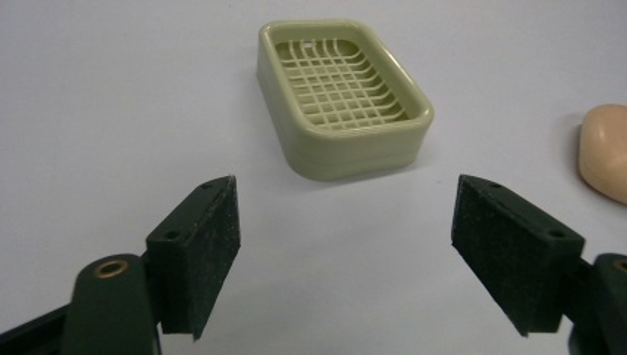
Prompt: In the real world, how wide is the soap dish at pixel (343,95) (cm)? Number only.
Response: 8.9

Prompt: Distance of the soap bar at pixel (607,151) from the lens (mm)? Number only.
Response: 198

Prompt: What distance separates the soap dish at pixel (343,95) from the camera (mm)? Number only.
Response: 209

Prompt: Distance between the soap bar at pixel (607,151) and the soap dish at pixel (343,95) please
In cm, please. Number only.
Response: 16.8

